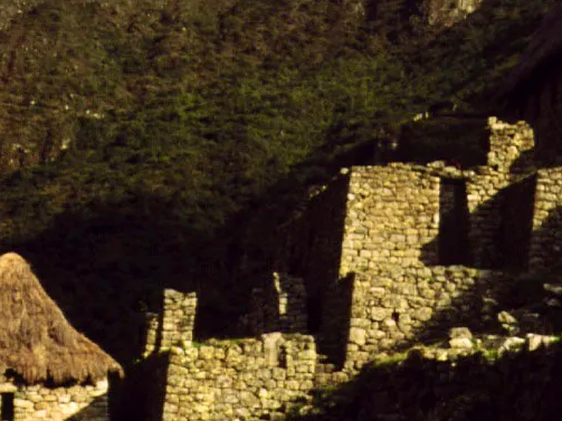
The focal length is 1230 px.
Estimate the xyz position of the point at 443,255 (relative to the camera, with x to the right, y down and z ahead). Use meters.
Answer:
(2.96, 0.82, 22.45)

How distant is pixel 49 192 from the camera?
4880cm

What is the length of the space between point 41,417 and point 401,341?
603 cm

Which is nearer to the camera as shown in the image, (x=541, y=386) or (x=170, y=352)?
(x=541, y=386)

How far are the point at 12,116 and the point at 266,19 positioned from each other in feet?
46.1

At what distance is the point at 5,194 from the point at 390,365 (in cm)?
3691

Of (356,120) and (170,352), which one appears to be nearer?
(170,352)

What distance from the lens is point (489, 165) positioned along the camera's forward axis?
863 inches

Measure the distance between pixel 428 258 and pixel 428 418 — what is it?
7.61m

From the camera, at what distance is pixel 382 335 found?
1810 cm

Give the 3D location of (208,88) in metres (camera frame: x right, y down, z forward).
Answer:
(-3.34, -5.61, 56.88)

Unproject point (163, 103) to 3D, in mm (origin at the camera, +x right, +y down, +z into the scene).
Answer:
(-5256, -4814, 55568)

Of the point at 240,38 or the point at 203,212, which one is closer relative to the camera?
the point at 203,212

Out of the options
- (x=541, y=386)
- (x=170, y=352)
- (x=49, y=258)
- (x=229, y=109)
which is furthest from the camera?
(x=229, y=109)

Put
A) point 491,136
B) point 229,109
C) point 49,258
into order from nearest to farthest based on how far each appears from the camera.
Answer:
point 491,136 → point 49,258 → point 229,109

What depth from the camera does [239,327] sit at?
22.1 meters

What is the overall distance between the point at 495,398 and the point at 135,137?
135 feet

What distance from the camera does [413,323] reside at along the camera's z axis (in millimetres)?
18192

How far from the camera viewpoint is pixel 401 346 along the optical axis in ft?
59.0

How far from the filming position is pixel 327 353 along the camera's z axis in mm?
18400

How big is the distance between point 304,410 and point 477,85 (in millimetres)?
33566

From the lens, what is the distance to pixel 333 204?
70.1 feet

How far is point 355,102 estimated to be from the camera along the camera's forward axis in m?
51.8
